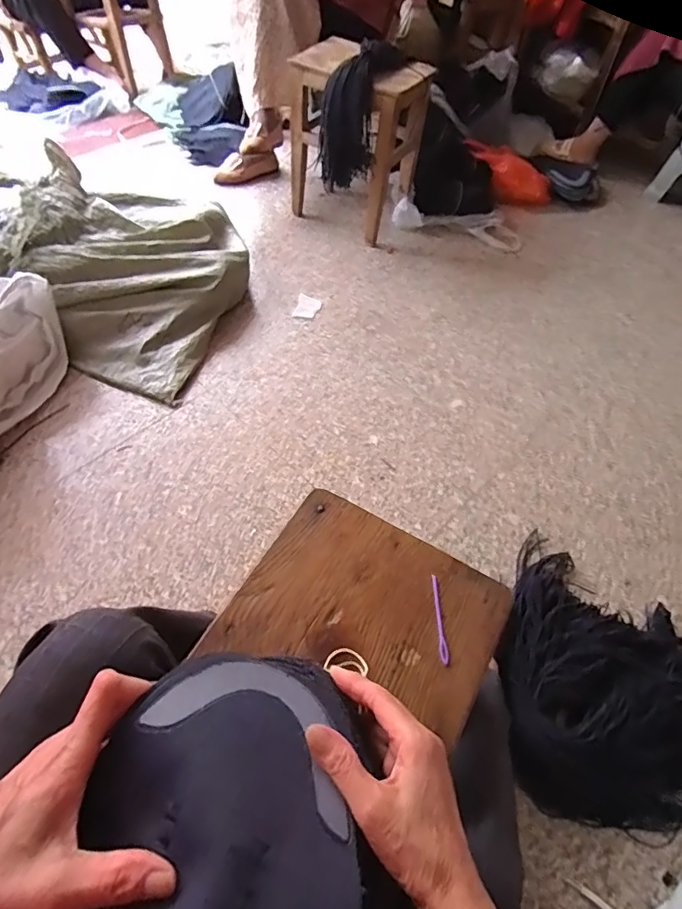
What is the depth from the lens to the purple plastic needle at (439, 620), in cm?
47.3
